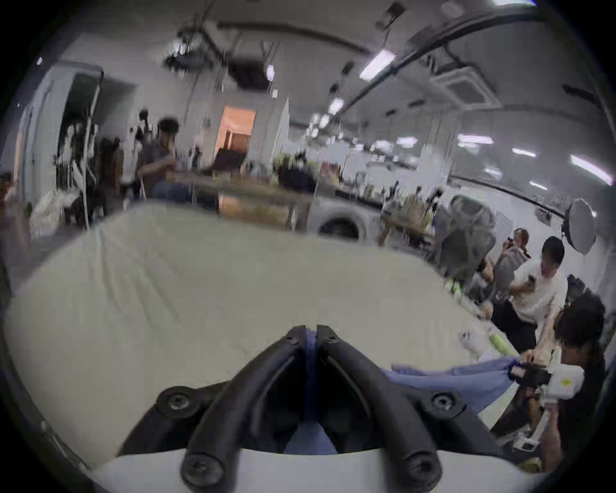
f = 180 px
What's the depth of the surface at column 452, row 330 in this frame in feet? Number only.

1.7

Could you check which is nearer to the camera, the surface at column 434, row 178 or the surface at column 216, row 166?

surface at column 216, row 166

the depth at the surface at column 237, row 152 in feet? Number only.

4.1

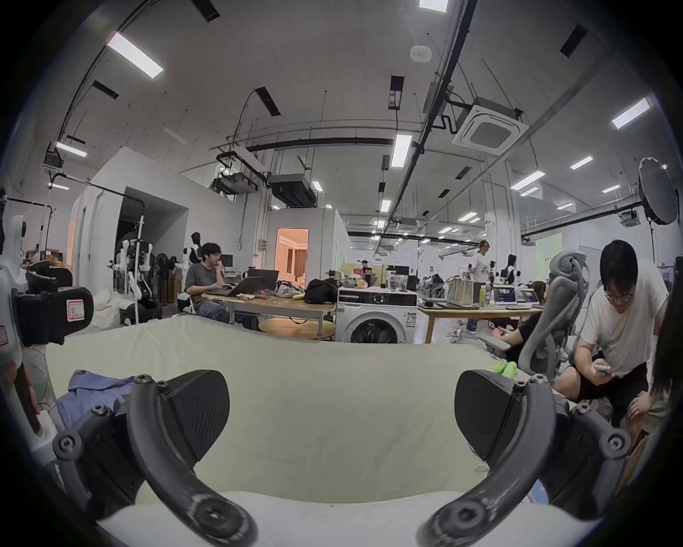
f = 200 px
What's the depth of the surface at column 189, row 243 in this frame in feet? Number only.

13.4

Could you check which is nearer to the camera, the surface at column 251, row 150 or the surface at column 449, row 165?

surface at column 251, row 150

the depth at the surface at column 428, row 311 in feet? Number only.

4.4

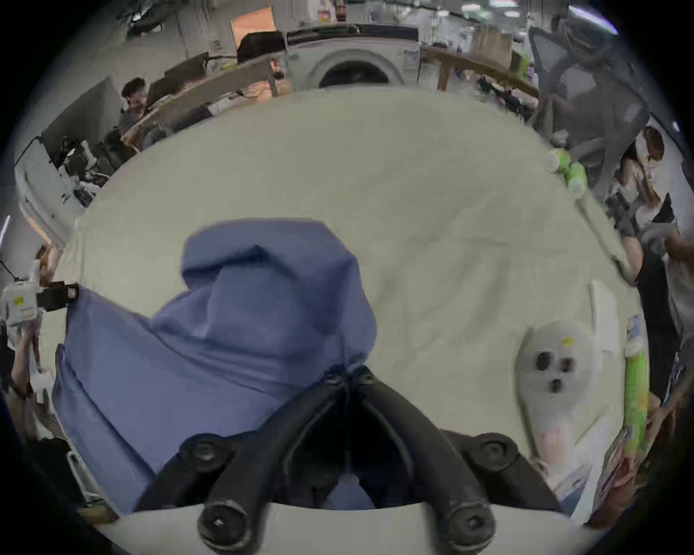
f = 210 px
What's the depth of the surface at column 385, row 275 in this frame in feet? Number only.

0.5

Could you check which is nearer to the camera, the surface at column 200, row 297 or the surface at column 363, row 210?

surface at column 200, row 297

the depth at the surface at column 515, row 219 in feet? Number only.

0.5

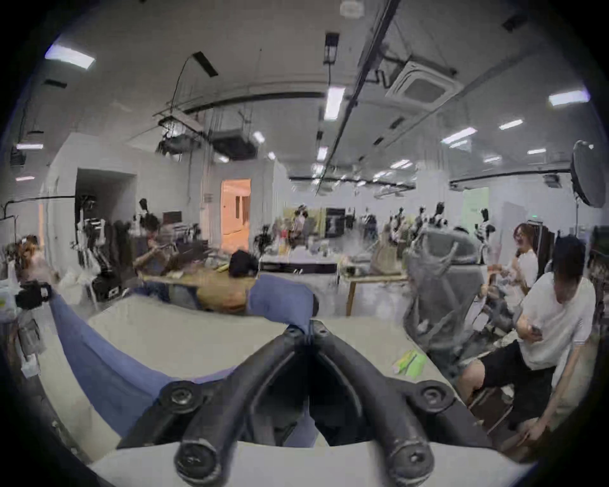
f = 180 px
What's the depth of the surface at column 183, row 335 in this frame in feet? Number only.

2.5

Could you check which is nearer to the camera, the surface at column 362, row 178 or the surface at column 242, row 355?

surface at column 242, row 355

the depth at the surface at column 229, row 96 in feet? Number only.

12.9

